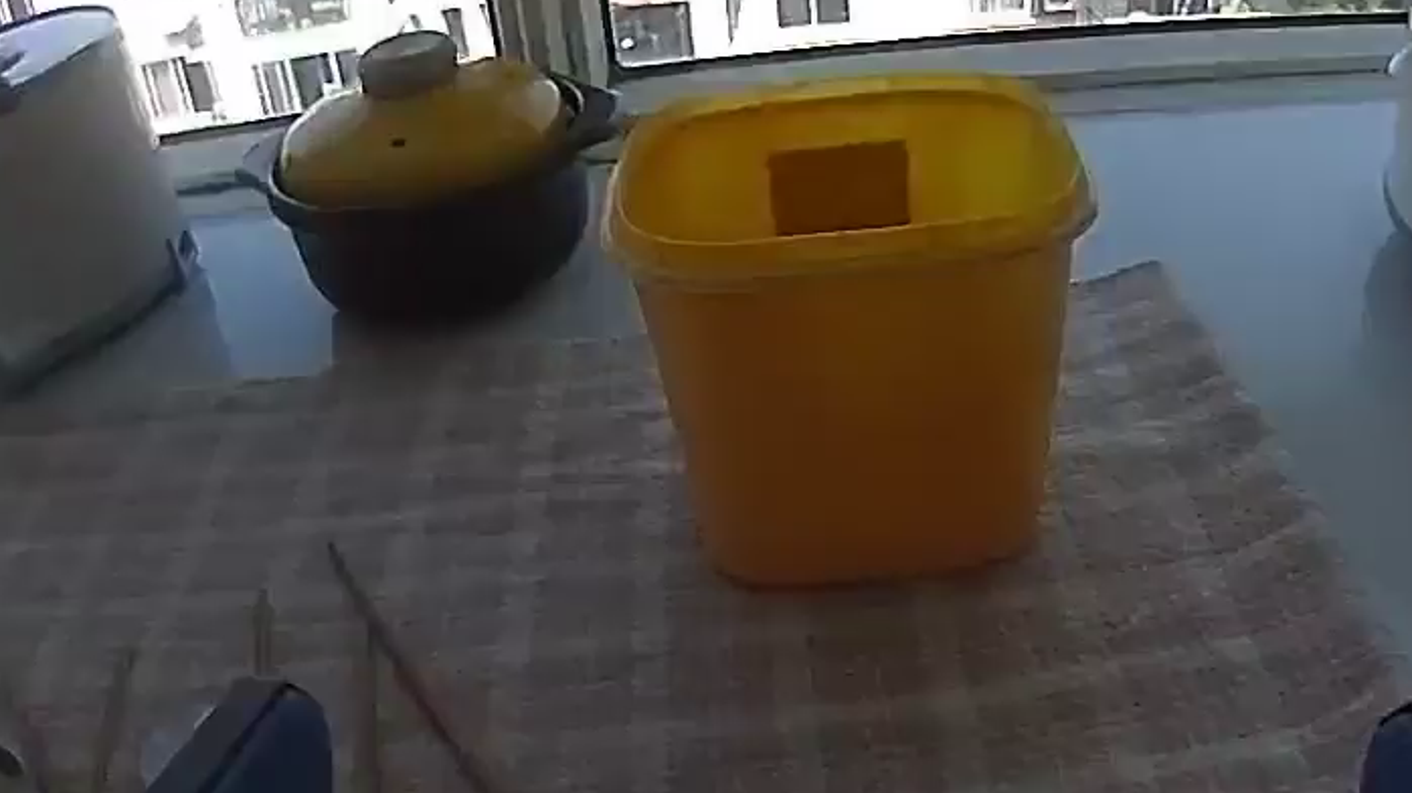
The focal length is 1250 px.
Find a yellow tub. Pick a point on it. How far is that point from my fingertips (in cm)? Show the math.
Where the fingertips would meet: pixel (848, 670), depth ≈ 12.9 cm
Yellow tub: pixel (852, 257), depth ≈ 33.2 cm
Forward = object depth - fingertip depth = 33.2 - 12.9 = 20.3 cm
Right of the fingertips ≈ 0.3 cm
Down from the fingertips ≈ -5.5 cm
Total distance = sqrt(forward^2 + right^2 + down^2) = sqrt(20.3^2 + 0.3^2 + (-5.5)^2) = 21.0 cm
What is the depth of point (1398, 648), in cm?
37.4
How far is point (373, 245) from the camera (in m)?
0.533
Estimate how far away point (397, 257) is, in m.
0.540
